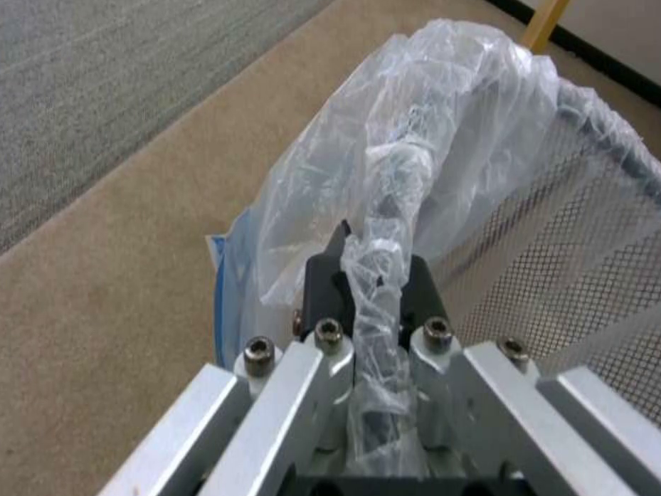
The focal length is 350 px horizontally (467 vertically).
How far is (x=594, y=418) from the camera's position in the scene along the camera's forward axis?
2.73 inches

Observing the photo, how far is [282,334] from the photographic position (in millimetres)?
147

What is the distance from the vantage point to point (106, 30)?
0.704m

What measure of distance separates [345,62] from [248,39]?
23.7cm

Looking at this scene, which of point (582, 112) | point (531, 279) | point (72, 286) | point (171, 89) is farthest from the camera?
point (171, 89)

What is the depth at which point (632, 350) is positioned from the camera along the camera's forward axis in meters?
0.198

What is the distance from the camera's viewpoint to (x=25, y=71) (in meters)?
0.590

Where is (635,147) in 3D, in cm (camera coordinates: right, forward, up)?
(15.8, 17.7, 3.9)

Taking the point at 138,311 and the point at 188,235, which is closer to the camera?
the point at 138,311

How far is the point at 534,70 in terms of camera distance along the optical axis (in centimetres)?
15.3

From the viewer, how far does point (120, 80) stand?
641 mm

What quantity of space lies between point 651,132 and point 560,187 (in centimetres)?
137.1

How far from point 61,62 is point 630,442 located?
0.837 metres

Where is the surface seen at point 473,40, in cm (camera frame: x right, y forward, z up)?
(5.9, 14.2, 6.4)

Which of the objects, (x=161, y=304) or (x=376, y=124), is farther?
(x=161, y=304)

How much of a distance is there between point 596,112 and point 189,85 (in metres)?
0.683

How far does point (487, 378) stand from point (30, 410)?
0.457 metres

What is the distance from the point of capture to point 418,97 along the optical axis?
128 millimetres

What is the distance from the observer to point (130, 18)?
743 millimetres

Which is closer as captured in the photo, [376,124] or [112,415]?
[376,124]

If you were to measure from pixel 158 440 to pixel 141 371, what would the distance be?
387mm

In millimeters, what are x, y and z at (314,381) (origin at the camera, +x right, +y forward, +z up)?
(-4, 81, -23)

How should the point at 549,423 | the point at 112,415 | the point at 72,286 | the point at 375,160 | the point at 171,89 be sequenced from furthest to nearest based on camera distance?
the point at 171,89, the point at 72,286, the point at 112,415, the point at 375,160, the point at 549,423
